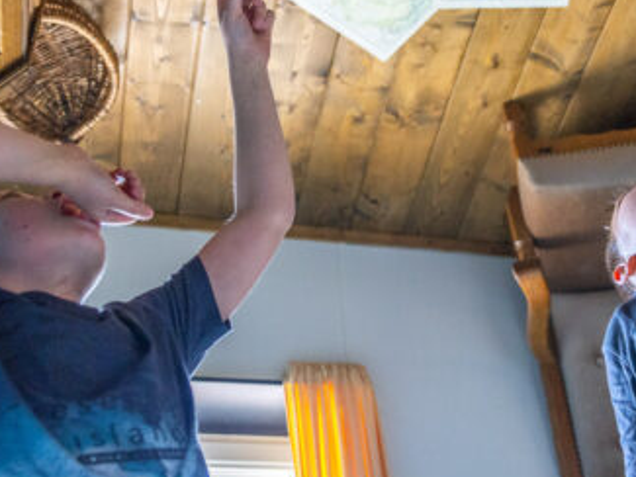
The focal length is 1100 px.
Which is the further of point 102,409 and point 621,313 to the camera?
point 621,313

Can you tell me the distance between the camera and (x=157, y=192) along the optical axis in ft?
9.32

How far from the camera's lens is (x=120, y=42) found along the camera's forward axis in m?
2.49

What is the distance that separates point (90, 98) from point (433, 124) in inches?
37.0

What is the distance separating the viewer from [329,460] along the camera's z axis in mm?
2434

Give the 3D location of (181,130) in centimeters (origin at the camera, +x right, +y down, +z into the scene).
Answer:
(-33, -27, 270)

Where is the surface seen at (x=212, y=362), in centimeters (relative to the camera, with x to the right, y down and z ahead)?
(-24, 29, 263)

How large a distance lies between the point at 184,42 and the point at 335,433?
37.0 inches

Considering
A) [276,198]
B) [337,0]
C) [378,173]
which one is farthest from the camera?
[378,173]

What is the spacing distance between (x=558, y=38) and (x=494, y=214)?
620 mm

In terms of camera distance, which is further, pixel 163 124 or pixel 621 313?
pixel 163 124

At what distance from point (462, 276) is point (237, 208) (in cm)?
166

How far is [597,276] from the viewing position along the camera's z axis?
276 centimetres

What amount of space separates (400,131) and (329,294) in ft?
1.48

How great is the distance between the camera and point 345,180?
113 inches

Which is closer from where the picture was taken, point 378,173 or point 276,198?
point 276,198

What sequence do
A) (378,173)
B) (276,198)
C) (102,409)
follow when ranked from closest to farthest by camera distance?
1. (102,409)
2. (276,198)
3. (378,173)

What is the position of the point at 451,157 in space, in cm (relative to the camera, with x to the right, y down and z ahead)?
(35, -21, 286)

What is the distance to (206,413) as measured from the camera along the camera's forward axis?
2614 mm

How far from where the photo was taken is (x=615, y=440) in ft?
8.62

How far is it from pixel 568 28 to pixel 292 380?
1.05 m

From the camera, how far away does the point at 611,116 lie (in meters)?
2.82

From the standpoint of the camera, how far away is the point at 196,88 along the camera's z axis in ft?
8.57
